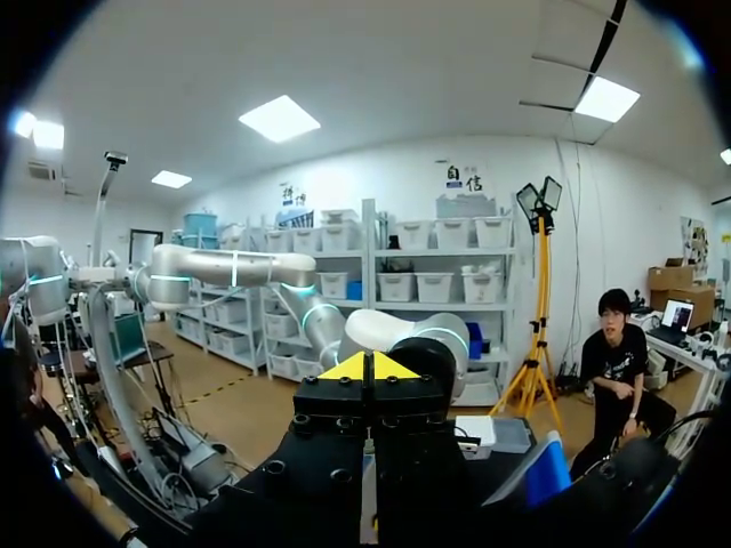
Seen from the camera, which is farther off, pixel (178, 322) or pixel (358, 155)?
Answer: pixel (178, 322)
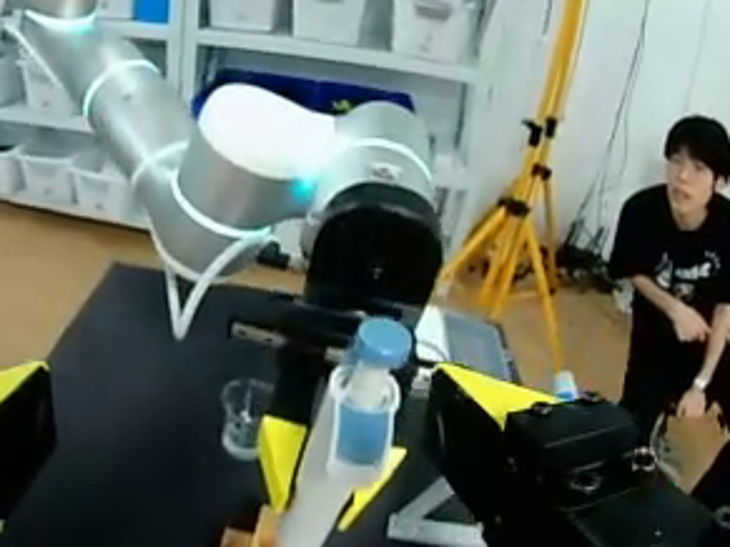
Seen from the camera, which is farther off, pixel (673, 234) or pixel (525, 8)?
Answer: pixel (525, 8)
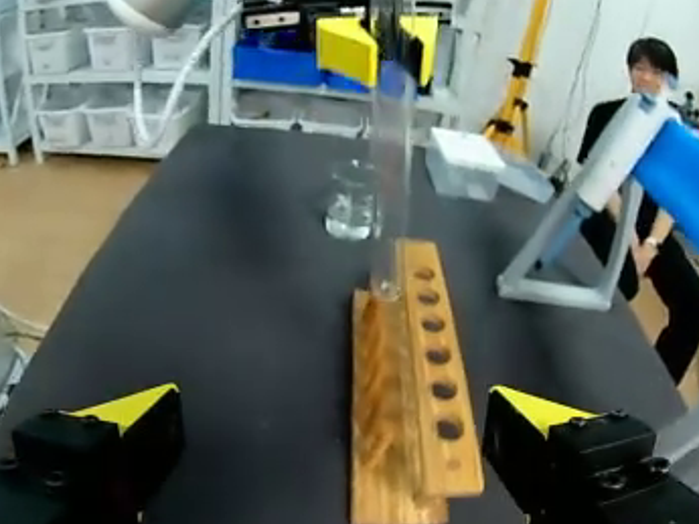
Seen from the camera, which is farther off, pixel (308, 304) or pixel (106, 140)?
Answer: pixel (106, 140)
